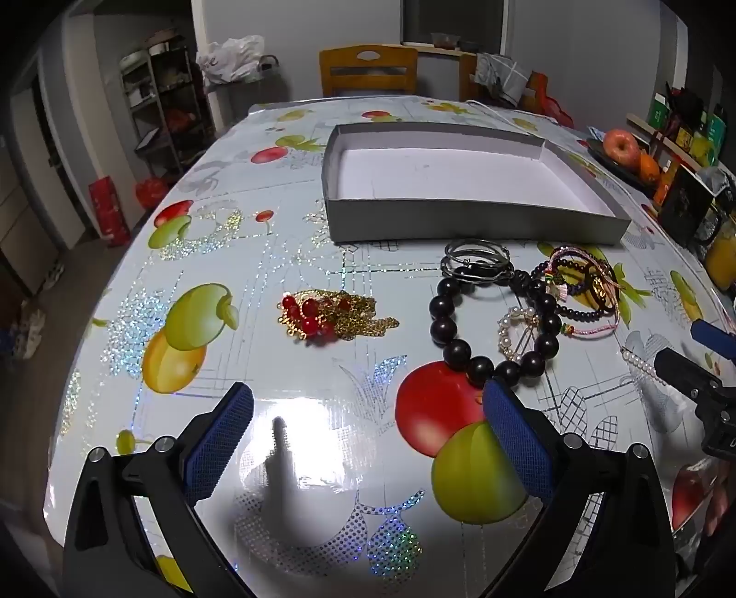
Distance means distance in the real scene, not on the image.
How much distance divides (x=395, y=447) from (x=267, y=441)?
0.062 meters

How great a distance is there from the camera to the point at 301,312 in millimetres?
150

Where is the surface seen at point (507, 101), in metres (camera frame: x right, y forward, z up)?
(0.616, 0.900, 0.894)

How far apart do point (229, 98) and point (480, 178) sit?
4.715ft

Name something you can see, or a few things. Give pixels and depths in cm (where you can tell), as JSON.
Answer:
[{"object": "small pearl bracelet", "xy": [508, 331]}, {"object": "glossy fruit-print tablecloth", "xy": [294, 376], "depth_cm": 14.2}]

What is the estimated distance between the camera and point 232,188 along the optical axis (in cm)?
27.3

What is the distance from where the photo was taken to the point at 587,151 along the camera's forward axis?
0.412 meters

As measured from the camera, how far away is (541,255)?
19.6 centimetres

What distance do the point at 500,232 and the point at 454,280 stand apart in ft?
0.248

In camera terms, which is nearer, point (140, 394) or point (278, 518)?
point (278, 518)

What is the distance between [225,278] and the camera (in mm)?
188

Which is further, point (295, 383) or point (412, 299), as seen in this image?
point (412, 299)

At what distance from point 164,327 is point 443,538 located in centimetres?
20.9

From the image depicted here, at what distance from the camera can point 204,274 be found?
0.627 ft

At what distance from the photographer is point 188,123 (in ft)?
5.632

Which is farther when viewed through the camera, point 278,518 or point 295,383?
point 295,383

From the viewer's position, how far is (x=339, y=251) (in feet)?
0.656

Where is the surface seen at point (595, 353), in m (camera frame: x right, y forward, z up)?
(0.149, 0.140, -0.033)
